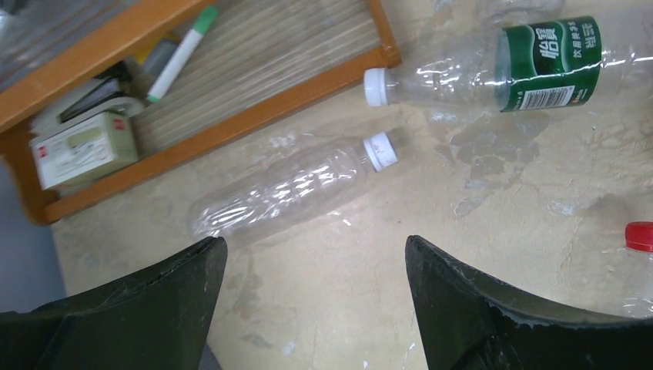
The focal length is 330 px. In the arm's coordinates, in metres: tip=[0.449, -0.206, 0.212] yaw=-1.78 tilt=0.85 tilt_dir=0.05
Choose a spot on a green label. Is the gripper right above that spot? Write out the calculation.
Green label: at (554, 46)
Going straight down, the gripper lands at: (375, 208)
Gap right in the picture ≈ 0.132 m
Gap up in the picture ≈ 0.121 m
Picture right, in the arm's axes = (cos(yaw), sin(yaw)) = (cos(-1.78), sin(-1.78)) = (-0.208, -0.978)
Picture up, in the arm's axes = (-sin(yaw), cos(yaw)) = (0.978, -0.208)
Move = gap right * picture right + gap up * picture up = 0.132 * (-0.208, -0.978) + 0.121 * (0.978, -0.208) = (0.091, -0.154) m
New position = tip + move = (0.449, -0.206) + (0.091, -0.154) = (0.540, -0.360) m
Length of the move = sqrt(0.091^2 + (-0.154)^2) = 0.179 m
Lined up (within 0.02 m)? 0.179 >= 0.02, so no
